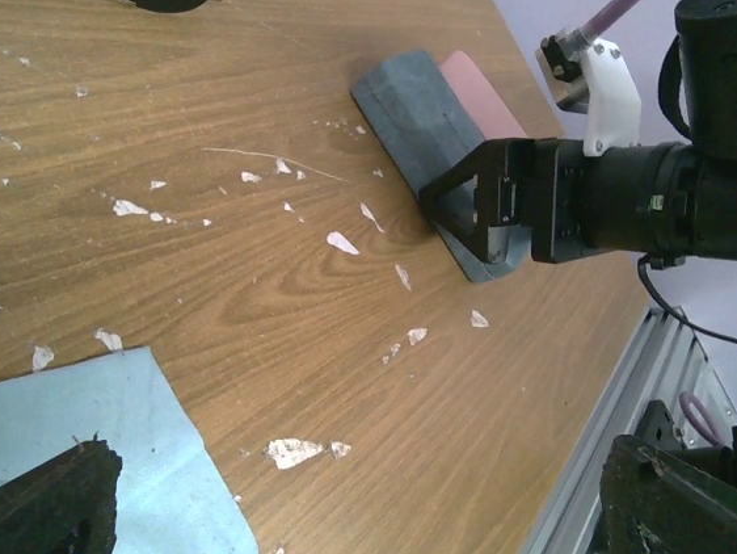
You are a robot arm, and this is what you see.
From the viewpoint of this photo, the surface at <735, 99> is 7.7 inches away.
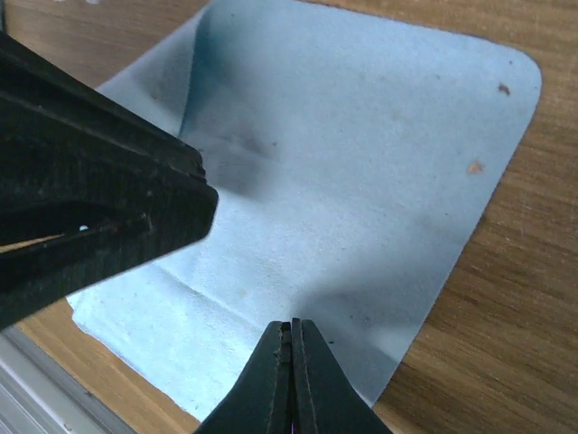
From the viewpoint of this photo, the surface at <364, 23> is 3.2 inches away.
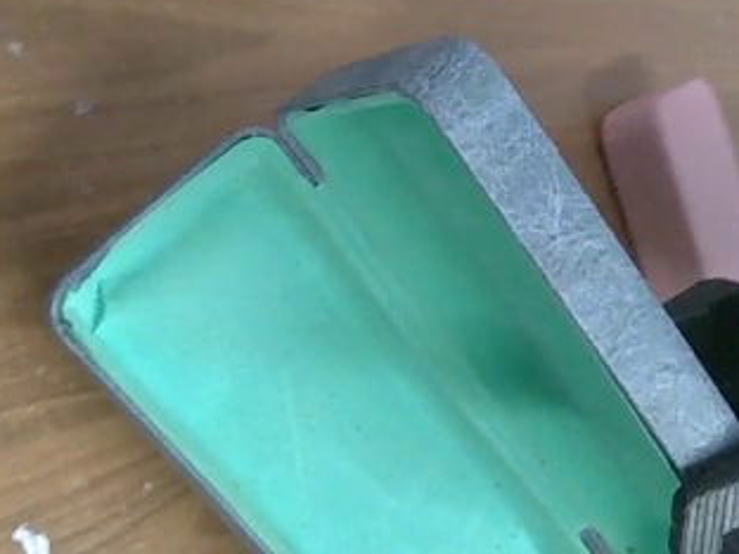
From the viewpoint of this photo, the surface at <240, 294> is 8.5 inches away.
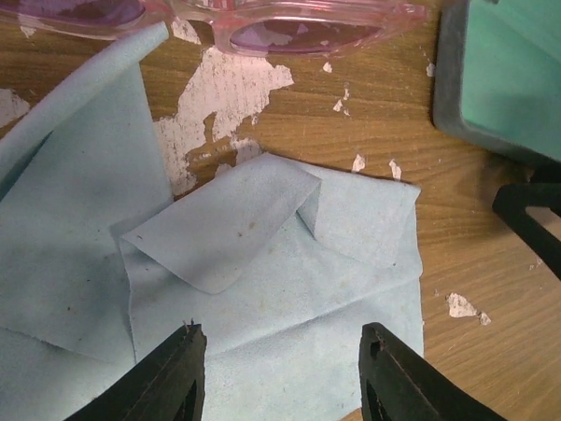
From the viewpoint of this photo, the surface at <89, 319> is 4.0 inches away.
